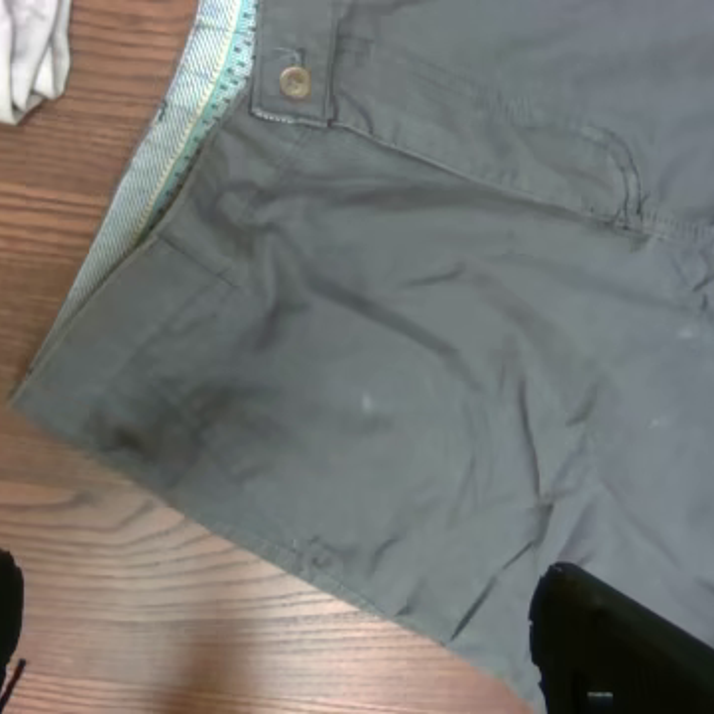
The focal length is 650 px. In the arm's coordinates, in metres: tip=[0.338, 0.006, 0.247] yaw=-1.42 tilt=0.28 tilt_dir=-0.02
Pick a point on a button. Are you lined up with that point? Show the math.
Button: pixel (294, 78)
Spot straight below the gripper: (257, 334)
Error right in the picture ≈ 0.018 m
Error up in the picture ≈ 0.131 m
Picture right, in the arm's axes = (cos(yaw), sin(yaw)) = (cos(-1.42), sin(-1.42)) = (0.150, -0.989)
Picture up, in the arm's axes = (-sin(yaw), cos(yaw)) = (0.989, 0.150)
Move = error right × picture right + error up × picture up = 0.018 × (0.150, -0.989) + 0.131 × (0.989, 0.150) = (0.132, 0.002) m
Goal = tip + move = (0.338, 0.006) + (0.132, 0.002) = (0.470, 0.008) m
Distance to move = √(0.132² + 0.002²) = 0.132 m
Lined up (within 0.02 m)? 0.132 ≥ 0.02, so no
